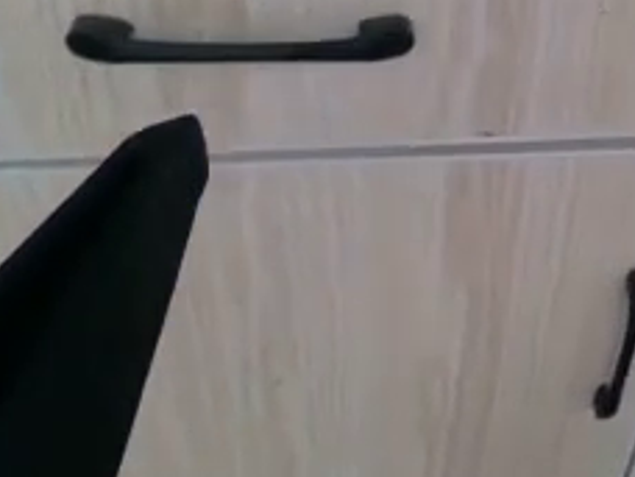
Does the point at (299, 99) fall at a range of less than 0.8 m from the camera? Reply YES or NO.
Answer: YES.
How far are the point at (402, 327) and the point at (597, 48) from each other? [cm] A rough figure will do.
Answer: 19
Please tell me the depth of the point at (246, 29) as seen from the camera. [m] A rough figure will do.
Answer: 0.36
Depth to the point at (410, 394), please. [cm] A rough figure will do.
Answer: 54
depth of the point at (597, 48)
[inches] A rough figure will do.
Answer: 14
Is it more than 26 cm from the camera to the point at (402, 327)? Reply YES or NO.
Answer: YES.
